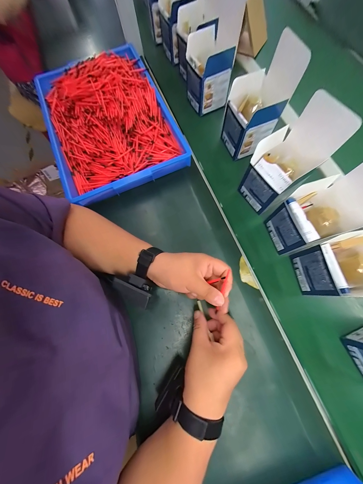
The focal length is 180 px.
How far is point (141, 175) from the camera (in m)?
0.405
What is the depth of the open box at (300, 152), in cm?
31.9
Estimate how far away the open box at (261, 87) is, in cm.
36.1
